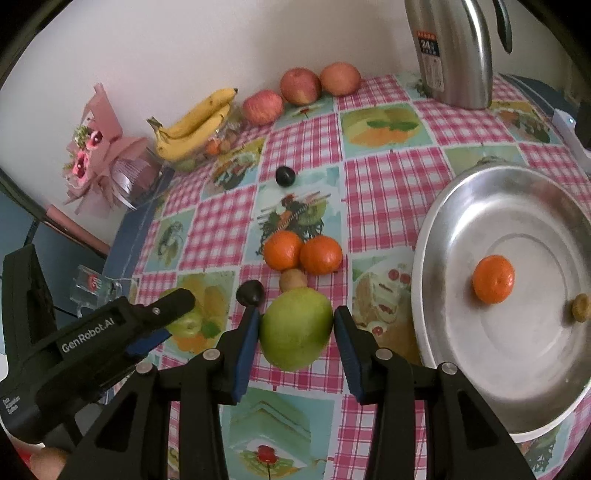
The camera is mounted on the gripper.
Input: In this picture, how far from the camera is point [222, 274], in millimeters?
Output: Depth: 264 mm.
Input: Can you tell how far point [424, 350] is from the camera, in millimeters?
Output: Point [424, 350] sits about 117 mm away.
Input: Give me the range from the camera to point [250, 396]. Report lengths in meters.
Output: 0.182 m or so.
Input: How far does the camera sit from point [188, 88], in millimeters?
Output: Depth: 367 mm.
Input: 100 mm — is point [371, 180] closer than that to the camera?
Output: no
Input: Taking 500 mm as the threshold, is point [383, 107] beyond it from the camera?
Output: no
